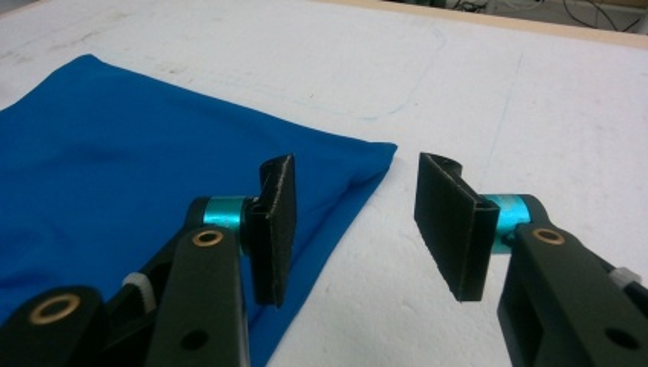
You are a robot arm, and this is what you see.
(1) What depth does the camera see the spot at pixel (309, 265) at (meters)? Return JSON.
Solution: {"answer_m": 0.172}
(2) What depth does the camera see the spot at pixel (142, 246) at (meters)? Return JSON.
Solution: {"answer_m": 0.189}
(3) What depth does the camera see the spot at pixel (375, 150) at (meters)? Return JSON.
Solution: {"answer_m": 0.217}
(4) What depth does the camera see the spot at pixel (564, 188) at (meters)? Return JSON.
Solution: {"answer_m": 0.198}
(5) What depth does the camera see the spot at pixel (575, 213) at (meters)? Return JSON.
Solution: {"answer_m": 0.186}
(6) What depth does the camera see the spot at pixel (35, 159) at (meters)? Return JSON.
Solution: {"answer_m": 0.251}
